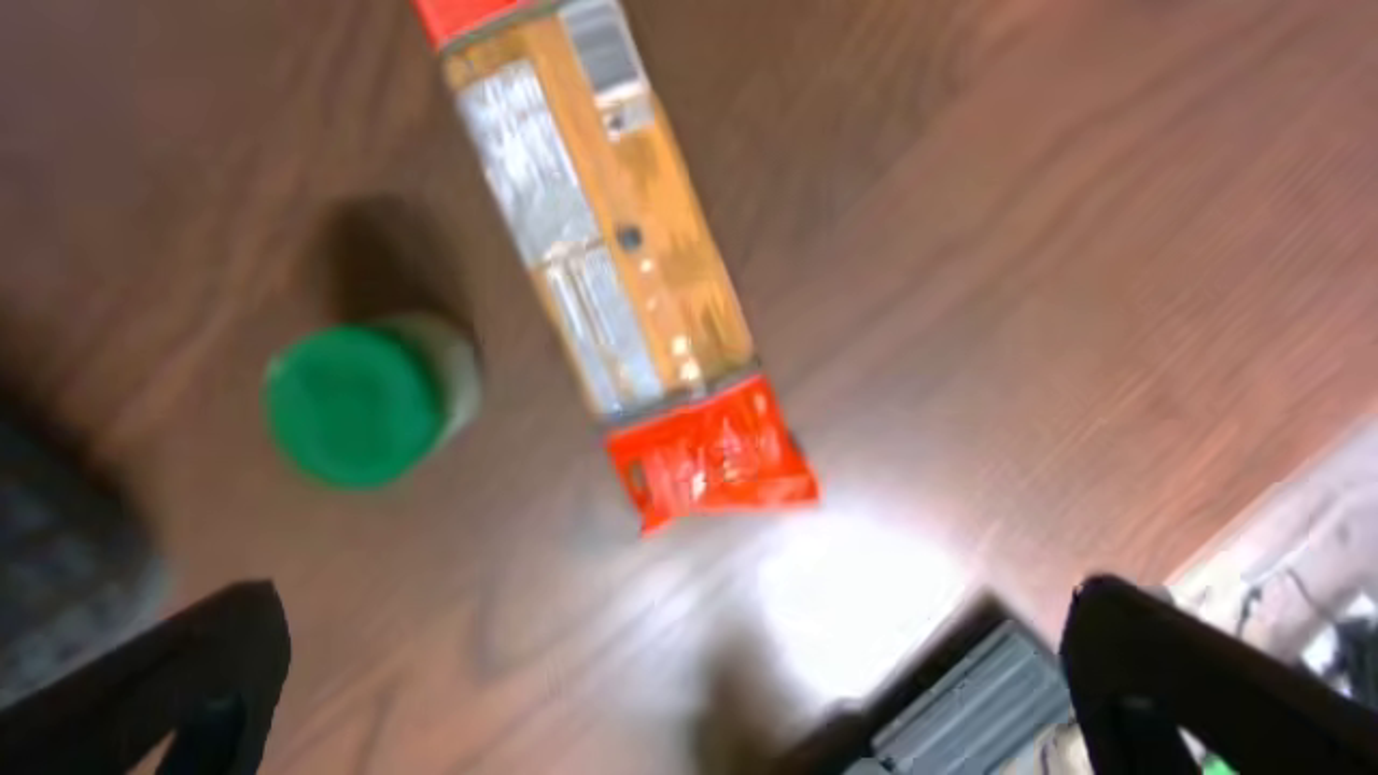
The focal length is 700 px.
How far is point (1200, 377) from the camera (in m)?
0.346
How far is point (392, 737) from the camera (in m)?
0.392
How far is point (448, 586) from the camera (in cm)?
37.3
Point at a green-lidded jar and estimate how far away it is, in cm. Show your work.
Location: (371, 390)
Edge pixels: (362, 326), (387, 484)
Apparent span = √((387 − 362)² + (484 − 326)²) = 160 px
Physical span ≈ 6.3 cm
Distance from the camera = focal length × physical span / apparent span = 700 × 6.3 / 160 = 27.6 cm
